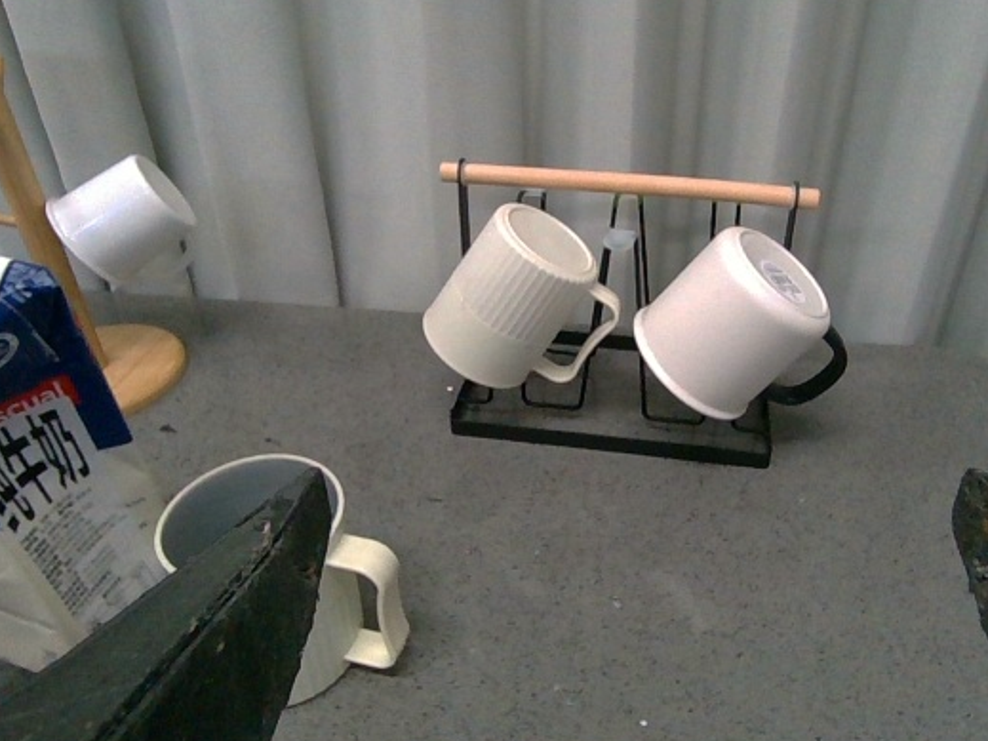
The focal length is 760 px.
how far in front of the tool tip is the wooden bar seen at (480,174), along the approach -> 41.4 cm
How far sideways must you move the gripper to be aligned with the wooden bar seen at (480,174)? -> left by 6.6 cm
